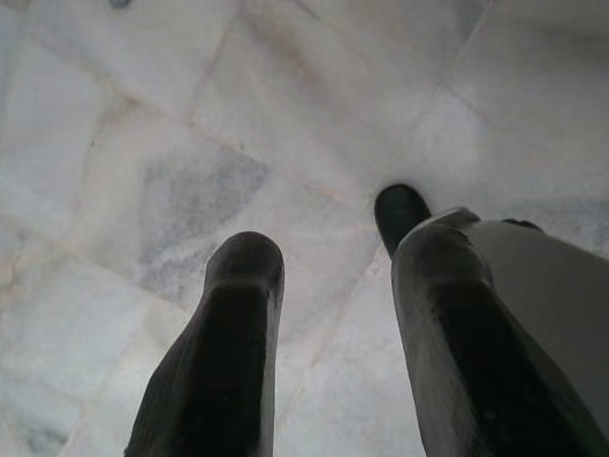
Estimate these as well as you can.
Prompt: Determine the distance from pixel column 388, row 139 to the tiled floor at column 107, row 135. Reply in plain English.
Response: The vector from pixel column 388, row 139 to the tiled floor at column 107, row 135 has a length of 37.5 cm.

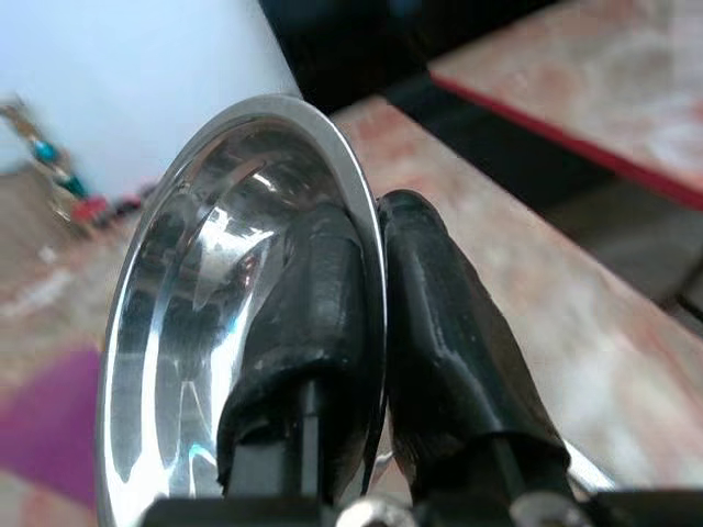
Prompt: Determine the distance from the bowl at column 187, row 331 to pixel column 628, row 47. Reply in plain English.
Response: The vector from the bowl at column 187, row 331 to pixel column 628, row 47 has a length of 65.5 cm.

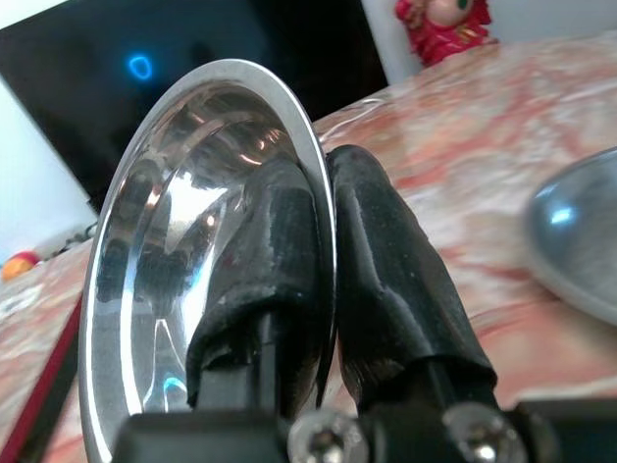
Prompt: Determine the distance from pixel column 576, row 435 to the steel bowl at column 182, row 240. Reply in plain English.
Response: The vector from pixel column 576, row 435 to the steel bowl at column 182, row 240 has a length of 15.8 cm.

